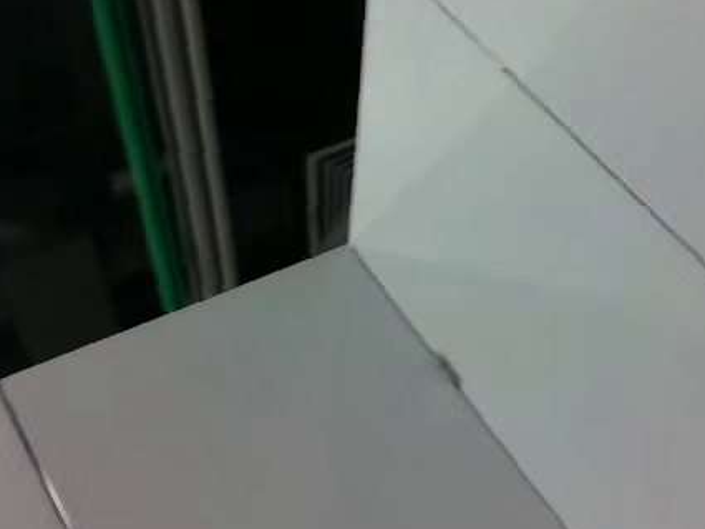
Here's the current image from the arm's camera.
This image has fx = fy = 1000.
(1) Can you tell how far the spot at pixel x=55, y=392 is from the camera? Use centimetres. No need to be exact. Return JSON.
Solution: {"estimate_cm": 103}
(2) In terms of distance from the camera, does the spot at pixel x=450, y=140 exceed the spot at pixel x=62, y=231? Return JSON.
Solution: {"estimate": false}
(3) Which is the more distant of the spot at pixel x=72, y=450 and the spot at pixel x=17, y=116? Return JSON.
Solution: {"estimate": "spot at pixel x=17, y=116"}
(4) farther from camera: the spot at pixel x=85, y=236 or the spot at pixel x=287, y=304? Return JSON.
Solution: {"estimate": "spot at pixel x=85, y=236"}
